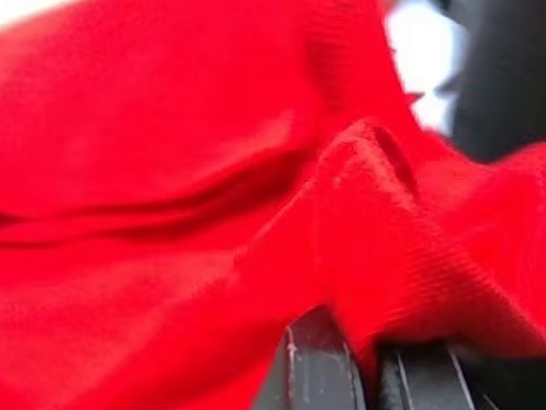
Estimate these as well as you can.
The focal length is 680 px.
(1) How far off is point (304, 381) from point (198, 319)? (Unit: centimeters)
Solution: Roughly 4.5 cm.
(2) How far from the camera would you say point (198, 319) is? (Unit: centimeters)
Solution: That's 11.0 cm.
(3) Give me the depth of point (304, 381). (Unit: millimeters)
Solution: 68 mm or so.
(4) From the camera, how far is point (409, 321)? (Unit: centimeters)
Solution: Maybe 7.3 cm.
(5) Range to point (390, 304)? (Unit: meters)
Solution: Depth: 0.074 m.
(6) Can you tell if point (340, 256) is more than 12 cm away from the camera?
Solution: no
